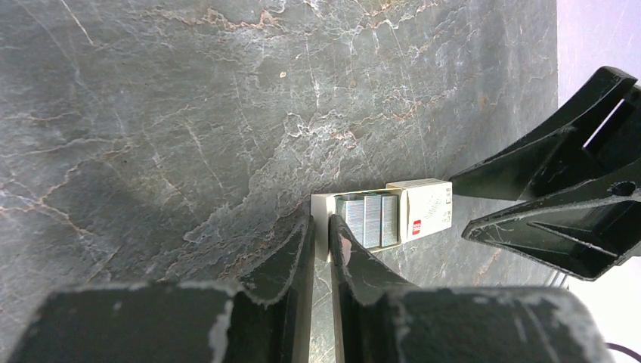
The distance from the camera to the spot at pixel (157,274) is 11.0 centimeters.
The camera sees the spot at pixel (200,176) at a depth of 11.8 centimeters.
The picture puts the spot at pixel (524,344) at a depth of 3.1 centimeters.
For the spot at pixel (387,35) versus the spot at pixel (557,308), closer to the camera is the spot at pixel (557,308).
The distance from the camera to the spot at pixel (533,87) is 37.2 centimeters.
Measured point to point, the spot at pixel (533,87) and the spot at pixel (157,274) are 41.9 centimeters apart.
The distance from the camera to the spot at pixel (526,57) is 35.1 centimeters.
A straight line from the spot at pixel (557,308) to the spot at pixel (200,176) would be 11.0 centimeters long.
